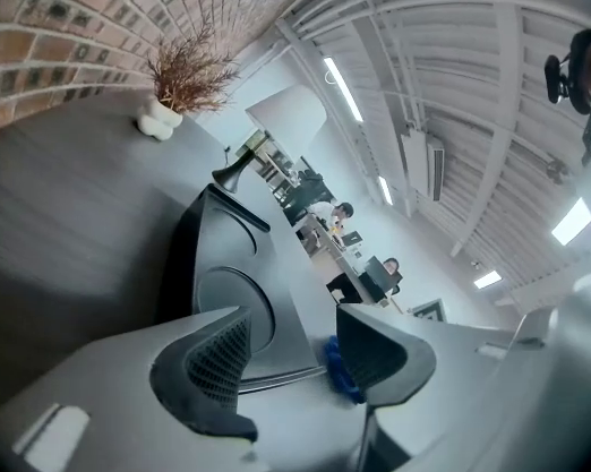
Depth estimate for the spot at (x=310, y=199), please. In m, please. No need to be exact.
2.28 m.
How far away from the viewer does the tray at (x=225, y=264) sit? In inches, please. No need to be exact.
6 in.
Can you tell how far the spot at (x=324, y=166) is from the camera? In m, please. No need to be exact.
3.90 m.
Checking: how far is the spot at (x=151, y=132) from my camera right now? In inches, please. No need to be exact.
11 in.
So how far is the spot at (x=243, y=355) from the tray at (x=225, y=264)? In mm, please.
85 mm.
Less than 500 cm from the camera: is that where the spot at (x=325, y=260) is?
Yes.
